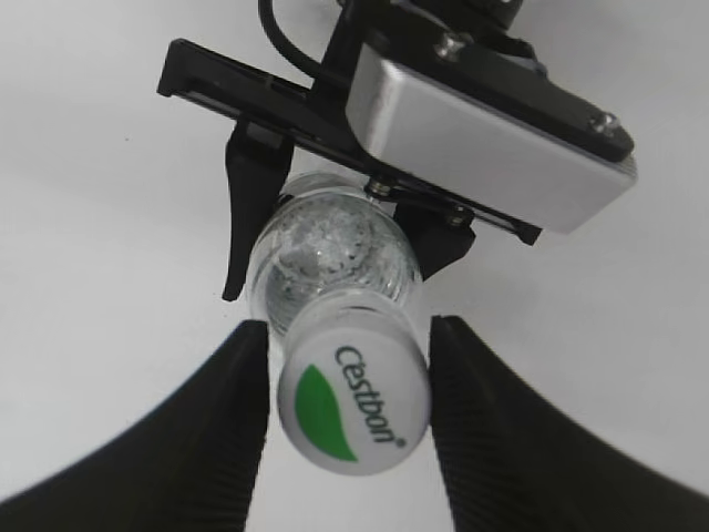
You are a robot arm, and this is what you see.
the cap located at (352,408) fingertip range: 1.6cm
